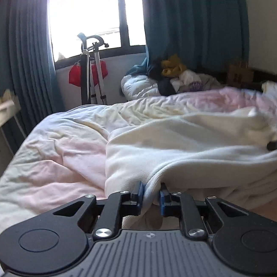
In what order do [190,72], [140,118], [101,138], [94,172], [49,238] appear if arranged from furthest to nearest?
[190,72]
[140,118]
[101,138]
[94,172]
[49,238]

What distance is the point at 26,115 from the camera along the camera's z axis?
1.437 m

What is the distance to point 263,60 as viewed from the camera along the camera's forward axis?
1.300 m

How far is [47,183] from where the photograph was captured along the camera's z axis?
296 millimetres

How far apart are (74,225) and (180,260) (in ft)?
0.159

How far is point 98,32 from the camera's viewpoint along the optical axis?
1437 mm

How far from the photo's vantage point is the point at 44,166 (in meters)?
0.337

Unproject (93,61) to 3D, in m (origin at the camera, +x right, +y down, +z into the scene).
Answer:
(-0.391, -0.658, 1.222)

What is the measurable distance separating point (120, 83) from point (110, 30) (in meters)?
0.668

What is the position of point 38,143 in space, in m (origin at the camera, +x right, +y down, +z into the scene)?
(-0.306, 0.011, 0.418)

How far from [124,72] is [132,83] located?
38.1 cm

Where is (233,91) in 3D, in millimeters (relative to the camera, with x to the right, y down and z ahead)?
(449, -235, 636)

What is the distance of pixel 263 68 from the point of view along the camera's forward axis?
1.352 m

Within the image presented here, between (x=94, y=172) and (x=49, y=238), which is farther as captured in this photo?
(x=94, y=172)

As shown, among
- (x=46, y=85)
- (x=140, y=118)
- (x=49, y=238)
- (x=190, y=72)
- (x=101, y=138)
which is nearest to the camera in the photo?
(x=49, y=238)

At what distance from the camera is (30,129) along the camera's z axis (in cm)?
149.9

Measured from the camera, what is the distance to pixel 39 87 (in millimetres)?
1348

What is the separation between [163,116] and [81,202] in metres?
0.454

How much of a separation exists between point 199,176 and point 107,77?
1.566m

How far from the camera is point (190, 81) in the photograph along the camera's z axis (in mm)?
1113

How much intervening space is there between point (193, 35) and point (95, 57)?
3.434ft

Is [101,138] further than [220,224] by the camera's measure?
Yes

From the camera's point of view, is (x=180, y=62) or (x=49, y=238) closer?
(x=49, y=238)
